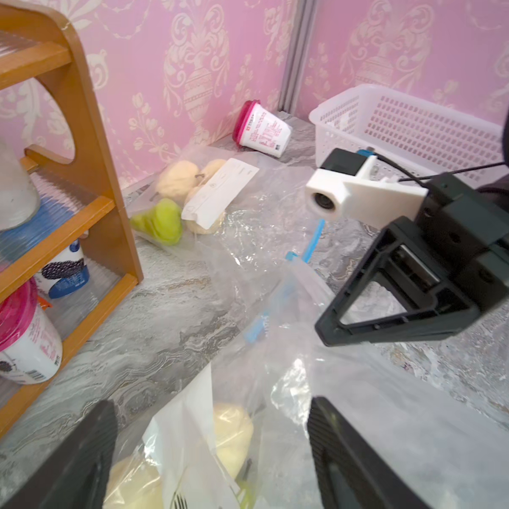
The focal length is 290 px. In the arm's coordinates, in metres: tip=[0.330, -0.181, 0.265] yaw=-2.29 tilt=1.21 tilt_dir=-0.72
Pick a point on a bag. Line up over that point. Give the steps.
Bag: pixel (359, 395)
Where the gripper would land: (208, 488)
Offset right in the image ≈ 0.179 m
Offset up in the image ≈ 0.082 m
Image right, in the arm's axes = (cos(yaw), sin(yaw)) = (cos(-2.29), sin(-2.29)) = (-0.659, -0.752)
Image up, in the arm's axes = (-sin(yaw), cos(yaw)) = (0.752, -0.659)
Move = offset right × image right + offset up × image up = 0.179 × (-0.659, -0.752) + 0.082 × (0.752, -0.659) = (-0.056, -0.189) m
New position = tip + move = (0.330, -0.181) + (-0.056, -0.189) = (0.274, -0.370) m
Distance to move = √((-0.056)² + (-0.189)²) = 0.197 m
Already lined up (within 0.02 m)? 0.197 ≥ 0.02, so no
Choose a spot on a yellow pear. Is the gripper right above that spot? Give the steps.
Yellow pear: pixel (232, 433)
Where the gripper would land: (208, 488)
Offset right in the image ≈ 0.021 m
Offset up in the image ≈ 0.032 m
Image right, in the arm's axes = (cos(yaw), sin(yaw)) = (cos(-2.29), sin(-2.29)) = (-0.659, -0.752)
Image up, in the arm's axes = (-sin(yaw), cos(yaw)) = (0.752, -0.659)
Move = offset right × image right + offset up × image up = 0.021 × (-0.659, -0.752) + 0.032 × (0.752, -0.659) = (0.010, -0.037) m
New position = tip + move = (0.330, -0.181) + (0.010, -0.037) = (0.340, -0.218) m
Distance to move = √(0.010² + (-0.037)²) = 0.038 m
Lined up (within 0.02 m)? 0.038 ≥ 0.02, so no
